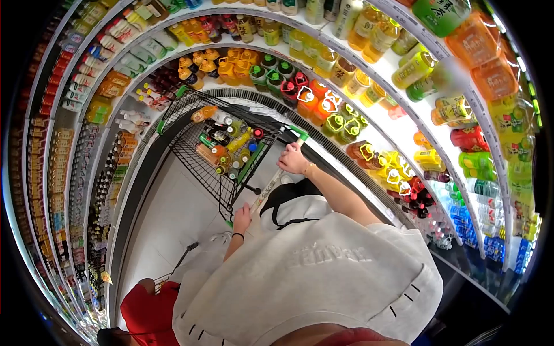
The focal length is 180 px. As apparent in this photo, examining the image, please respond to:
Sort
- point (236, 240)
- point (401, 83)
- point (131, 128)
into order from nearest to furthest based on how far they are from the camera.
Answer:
point (401, 83) → point (236, 240) → point (131, 128)

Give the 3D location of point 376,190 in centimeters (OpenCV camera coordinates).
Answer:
(72.7, 13.4, 114.1)

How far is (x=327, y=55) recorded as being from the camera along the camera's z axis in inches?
22.81

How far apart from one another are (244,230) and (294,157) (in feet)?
1.175

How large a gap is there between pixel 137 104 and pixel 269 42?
4.630ft

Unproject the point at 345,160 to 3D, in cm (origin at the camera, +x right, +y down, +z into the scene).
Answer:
(47.7, -8.3, 115.2)

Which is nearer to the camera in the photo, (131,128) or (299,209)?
(299,209)

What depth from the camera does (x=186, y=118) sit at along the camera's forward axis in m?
1.321

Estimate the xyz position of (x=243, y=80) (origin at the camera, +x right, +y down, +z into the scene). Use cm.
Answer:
(-22.8, -64.2, 111.5)

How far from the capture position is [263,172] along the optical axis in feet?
5.320

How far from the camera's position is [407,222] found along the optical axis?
1.110 meters

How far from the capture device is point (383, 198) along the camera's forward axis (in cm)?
113.5

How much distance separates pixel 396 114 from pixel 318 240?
73.0 cm

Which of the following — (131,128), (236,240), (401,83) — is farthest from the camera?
(131,128)

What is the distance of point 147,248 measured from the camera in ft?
6.033

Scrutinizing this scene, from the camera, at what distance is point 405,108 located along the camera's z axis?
0.463 m

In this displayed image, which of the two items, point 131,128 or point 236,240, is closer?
point 236,240

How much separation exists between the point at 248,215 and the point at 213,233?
1.247 meters

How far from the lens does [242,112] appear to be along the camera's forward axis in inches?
39.64

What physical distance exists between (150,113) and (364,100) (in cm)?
166.1

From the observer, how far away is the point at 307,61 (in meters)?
0.714

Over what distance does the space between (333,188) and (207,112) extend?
3.156ft
